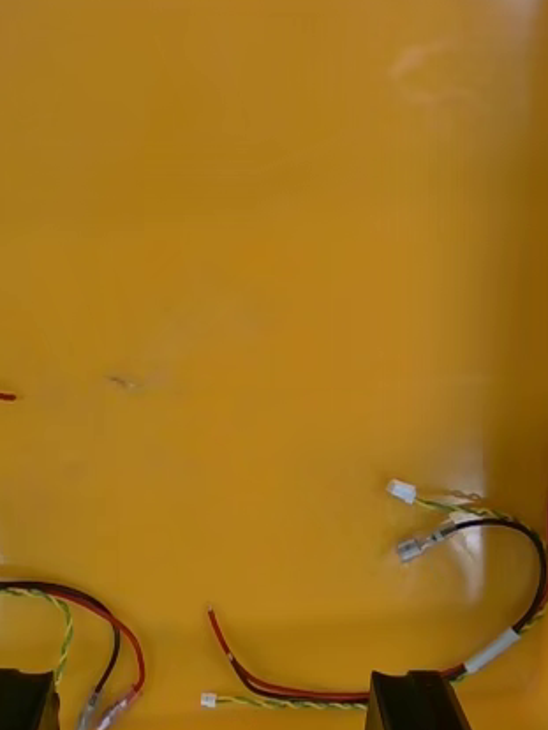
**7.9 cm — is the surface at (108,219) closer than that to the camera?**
no

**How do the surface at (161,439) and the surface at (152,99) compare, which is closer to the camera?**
the surface at (152,99)

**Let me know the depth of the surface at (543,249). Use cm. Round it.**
21 cm

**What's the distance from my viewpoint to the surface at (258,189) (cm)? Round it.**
20 cm

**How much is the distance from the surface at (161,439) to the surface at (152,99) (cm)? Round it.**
10 cm

